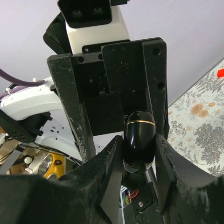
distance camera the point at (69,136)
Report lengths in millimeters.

542 mm

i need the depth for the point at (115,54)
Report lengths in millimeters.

194 mm

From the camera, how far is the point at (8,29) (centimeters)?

69.5 cm

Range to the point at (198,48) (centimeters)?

75.7 cm

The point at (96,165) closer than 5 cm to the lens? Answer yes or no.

no

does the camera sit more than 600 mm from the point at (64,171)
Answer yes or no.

yes

